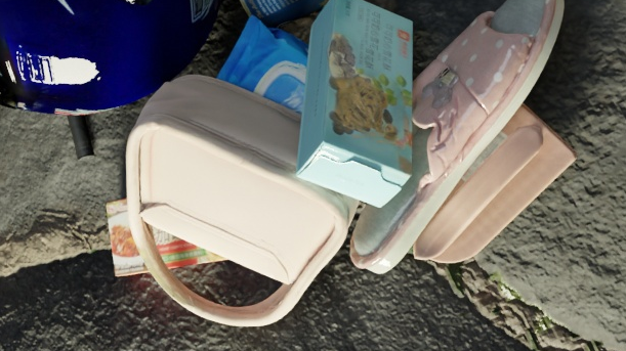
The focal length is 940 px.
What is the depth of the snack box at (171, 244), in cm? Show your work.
Edges: (112, 259), (224, 259)
Real span across the view ≈ 10.8 cm
Span in pixels = 224 - 112 = 112 px
Depth = focal length × real span / span in pixels = 940 × 10.8 / 112 = 90.6 cm
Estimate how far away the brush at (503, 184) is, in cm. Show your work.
Edges: (545, 123), (418, 259)
Real span across the view ≈ 14.8 cm
Span in pixels = √((545 - 418)² + (259 - 123)²) = 186 px
Depth = focal length × real span / span in pixels = 940 × 14.8 / 186 = 74.8 cm
